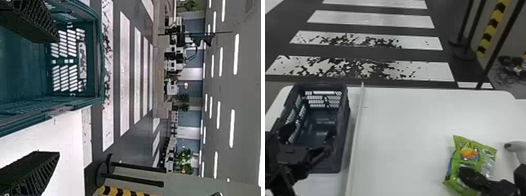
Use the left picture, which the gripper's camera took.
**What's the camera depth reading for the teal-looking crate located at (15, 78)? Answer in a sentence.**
Seen from the camera, the teal-looking crate located at (15, 78) lies at a depth of 0.38 meters.

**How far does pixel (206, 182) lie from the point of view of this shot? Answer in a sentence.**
The camera sees pixel (206, 182) at a depth of 2.68 meters.

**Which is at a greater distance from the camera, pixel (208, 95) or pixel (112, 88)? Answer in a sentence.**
Out of pixel (208, 95) and pixel (112, 88), the one further from the camera is pixel (208, 95).

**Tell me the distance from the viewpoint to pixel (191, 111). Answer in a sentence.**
In camera coordinates, pixel (191, 111) has a depth of 14.27 meters.

